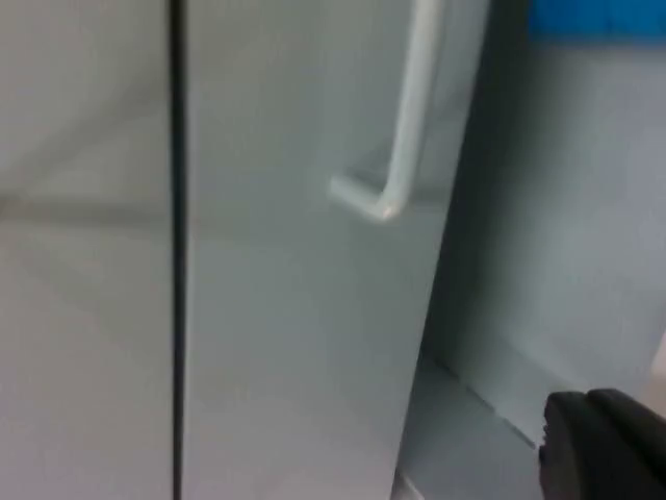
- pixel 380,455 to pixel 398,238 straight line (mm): 81
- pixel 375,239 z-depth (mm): 177
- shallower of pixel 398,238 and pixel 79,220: pixel 79,220
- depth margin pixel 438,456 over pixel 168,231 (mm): 108
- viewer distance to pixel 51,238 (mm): 139
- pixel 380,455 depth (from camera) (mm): 217
